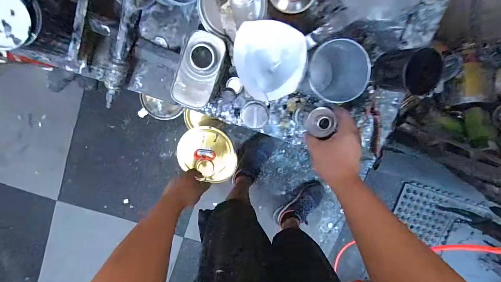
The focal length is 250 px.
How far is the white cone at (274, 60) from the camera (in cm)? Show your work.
Edge pixels: (268, 19), (268, 101)
Actual size ≈ 13.7 cm
Size in the image = 101 - 19 = 82 px
Distance from the camera = focal length * actual size / size in the image = 250 * 13.7 / 82 = 41.8 cm
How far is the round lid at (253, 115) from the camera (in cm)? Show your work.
Edge pixels: (240, 115), (268, 115)
Actual size ≈ 6.5 cm
Size in the image = 268 - 240 = 28 px
Distance from the camera = focal length * actual size / size in the image = 250 * 6.5 / 28 = 58.0 cm
